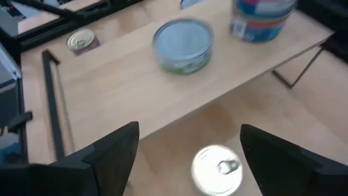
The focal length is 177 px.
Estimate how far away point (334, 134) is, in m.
0.331
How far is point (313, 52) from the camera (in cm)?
42.7
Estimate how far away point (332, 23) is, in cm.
25.9
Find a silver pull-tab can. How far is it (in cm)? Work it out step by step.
Position in the image: (217, 170)
Endpoints: (191, 170), (242, 170)
Apparent size = 242 - 191 = 51 px
Actual size ≈ 8.4 cm
Distance = focal length · actual size / apparent size = 177 · 8.4 / 51 = 29.2 cm
